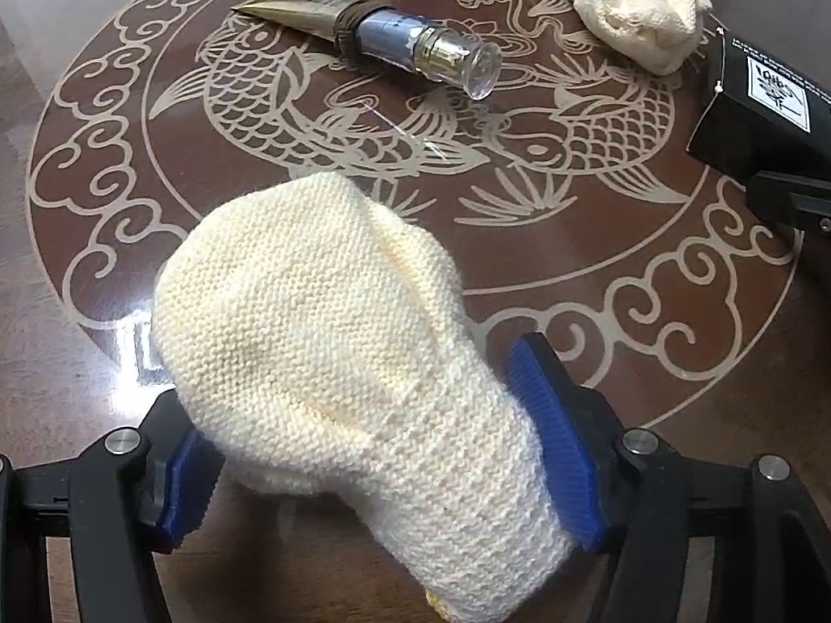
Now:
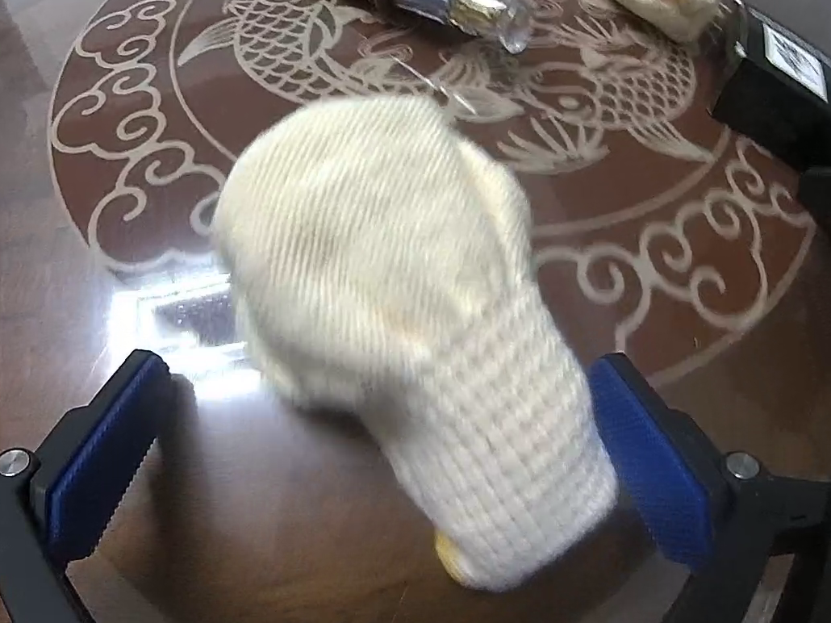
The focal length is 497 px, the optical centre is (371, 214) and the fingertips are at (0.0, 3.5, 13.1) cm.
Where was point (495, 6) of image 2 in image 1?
[459, 52]
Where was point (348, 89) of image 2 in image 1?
[313, 144]
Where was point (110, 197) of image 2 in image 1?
[82, 254]
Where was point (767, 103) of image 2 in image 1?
[747, 139]
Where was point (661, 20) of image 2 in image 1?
[639, 55]
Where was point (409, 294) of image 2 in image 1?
[339, 385]
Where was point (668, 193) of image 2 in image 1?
[638, 241]
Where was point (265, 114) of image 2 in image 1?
[232, 169]
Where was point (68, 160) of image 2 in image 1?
[45, 215]
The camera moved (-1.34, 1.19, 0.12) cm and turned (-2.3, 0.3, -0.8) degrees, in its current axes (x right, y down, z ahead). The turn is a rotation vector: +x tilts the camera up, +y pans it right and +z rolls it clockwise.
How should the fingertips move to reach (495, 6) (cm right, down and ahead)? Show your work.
Same point in image 1: (459, 52)
Lens distortion: too large to triangulate
Estimated depth ≈ 15.8 cm
Right of the camera ≈ 4.3 cm
Down from the camera ≈ -7.2 cm
From the fingertips = (right, down, depth) − fingertips = (4.3, -7.2, 15.8) − (0.0, 3.5, 13.1) = (4.3, -10.7, 2.7) cm
Between the fingers? no
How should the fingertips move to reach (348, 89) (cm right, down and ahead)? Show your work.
Same point in image 1: (313, 144)
Lens distortion: small
With the camera's turn undone = (313, 144) rotated by (2.3, -0.3, 0.8) degrees = (311, 123)
Shift in x = 311 − 348 = -37 px
Pixels from centre = 311 − 371 = -60 px
Depth = (focal length × move right − pixels from centre × move ahead) ÷ shift = (497 × (-1.34) − (-60) × 0.12) ÷ (-37) = (-665.98 − (-7.2)) ÷ (-37) = -658.78 ÷ (-37) = 17.8 cm
Right of the camera = (x − centre x) × depth ÷ focal length = (348 − 371) × 17.8 ÷ 497 = -0.8 cm
Down from the camera = (y − centre y) × depth ÷ focal length = (89 − 214) × 17.8 ÷ 497 = -4.5 cm
From the fingertips = (right, down, depth) − fingertips = (-0.8, -4.5, 17.8) − (0.0, 3.5, 13.1) = (-0.8, -8.0, 4.7) cm
Between the fingers? no
